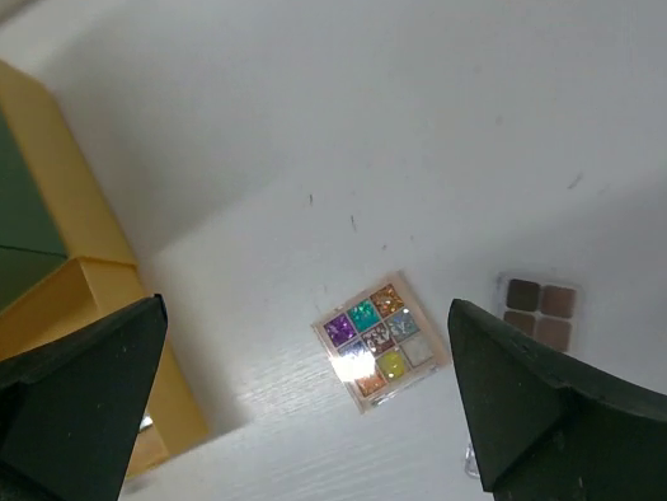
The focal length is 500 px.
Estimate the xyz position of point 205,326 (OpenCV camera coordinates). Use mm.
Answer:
(-98, 57, 377)

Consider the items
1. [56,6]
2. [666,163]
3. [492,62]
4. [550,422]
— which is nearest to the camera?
[550,422]

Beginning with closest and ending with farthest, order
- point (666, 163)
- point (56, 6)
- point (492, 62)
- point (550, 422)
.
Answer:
point (550, 422) < point (666, 163) < point (492, 62) < point (56, 6)

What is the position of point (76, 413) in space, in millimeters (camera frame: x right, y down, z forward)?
(-51, 32, 97)

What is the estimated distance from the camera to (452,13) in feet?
1.18

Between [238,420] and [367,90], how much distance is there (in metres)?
0.26

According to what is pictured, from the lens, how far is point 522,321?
318 millimetres

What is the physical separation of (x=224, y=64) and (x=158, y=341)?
318 millimetres

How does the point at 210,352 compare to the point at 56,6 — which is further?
the point at 56,6

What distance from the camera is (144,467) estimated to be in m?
0.32

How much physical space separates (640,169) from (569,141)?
46 mm

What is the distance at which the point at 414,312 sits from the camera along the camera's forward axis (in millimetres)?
339

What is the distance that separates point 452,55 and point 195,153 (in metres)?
0.21

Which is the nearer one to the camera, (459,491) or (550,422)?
(550,422)

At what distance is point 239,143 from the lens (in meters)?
0.39

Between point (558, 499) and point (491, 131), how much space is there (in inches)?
11.69

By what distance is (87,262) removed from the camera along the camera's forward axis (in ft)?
1.11

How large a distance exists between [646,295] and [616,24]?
7.05 inches

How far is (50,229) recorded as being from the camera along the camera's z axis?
1.051ft

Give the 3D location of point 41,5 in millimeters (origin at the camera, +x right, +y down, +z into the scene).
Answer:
(-280, -234, 465)

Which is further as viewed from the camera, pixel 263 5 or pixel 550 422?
pixel 263 5

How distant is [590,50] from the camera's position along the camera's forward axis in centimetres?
33.2

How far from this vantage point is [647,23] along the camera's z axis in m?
0.33
